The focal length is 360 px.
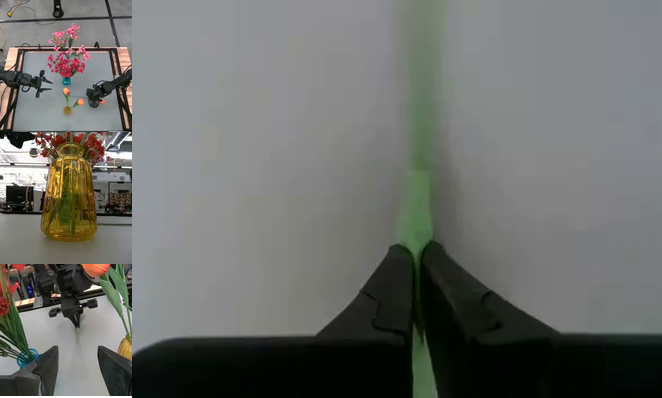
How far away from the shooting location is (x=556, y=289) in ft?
0.345

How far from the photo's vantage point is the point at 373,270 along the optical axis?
114 mm

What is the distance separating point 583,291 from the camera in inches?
4.09

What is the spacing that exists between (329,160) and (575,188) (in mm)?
72

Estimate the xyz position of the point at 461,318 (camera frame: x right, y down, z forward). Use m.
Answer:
(0.011, 0.021, 0.064)

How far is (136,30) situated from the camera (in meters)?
0.119

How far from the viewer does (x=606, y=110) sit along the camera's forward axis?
9.8 cm

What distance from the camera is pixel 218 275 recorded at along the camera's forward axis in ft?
0.408

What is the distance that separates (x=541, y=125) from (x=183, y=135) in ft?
0.382

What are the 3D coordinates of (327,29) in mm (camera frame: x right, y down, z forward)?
(-22, -52, 108)

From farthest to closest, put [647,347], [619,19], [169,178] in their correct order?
[169,178] > [619,19] > [647,347]

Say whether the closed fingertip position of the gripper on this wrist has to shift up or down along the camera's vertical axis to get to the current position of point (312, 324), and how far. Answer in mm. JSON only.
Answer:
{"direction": "down", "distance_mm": 24}

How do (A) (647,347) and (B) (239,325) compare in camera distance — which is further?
(B) (239,325)

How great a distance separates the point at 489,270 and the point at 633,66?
6.7 cm

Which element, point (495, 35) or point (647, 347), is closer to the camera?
point (647, 347)

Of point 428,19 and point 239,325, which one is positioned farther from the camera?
point 239,325

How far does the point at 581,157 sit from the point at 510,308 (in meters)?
0.054

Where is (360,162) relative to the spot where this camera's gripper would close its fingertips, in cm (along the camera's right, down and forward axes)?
(-1.7, -3.0, 0.1)

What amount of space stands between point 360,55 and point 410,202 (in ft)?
0.154

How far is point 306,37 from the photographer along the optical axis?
0.110 m

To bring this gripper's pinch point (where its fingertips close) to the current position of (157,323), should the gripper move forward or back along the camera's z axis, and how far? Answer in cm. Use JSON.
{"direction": "forward", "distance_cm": 2.2}

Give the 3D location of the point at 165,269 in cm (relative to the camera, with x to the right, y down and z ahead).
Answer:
(-8.6, 2.6, 12.8)

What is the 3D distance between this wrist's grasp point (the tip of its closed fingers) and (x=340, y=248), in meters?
0.025

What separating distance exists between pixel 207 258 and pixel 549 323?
0.378ft

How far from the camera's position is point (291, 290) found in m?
0.120

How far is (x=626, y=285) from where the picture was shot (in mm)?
102

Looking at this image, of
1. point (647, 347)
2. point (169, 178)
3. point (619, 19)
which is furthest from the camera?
point (169, 178)
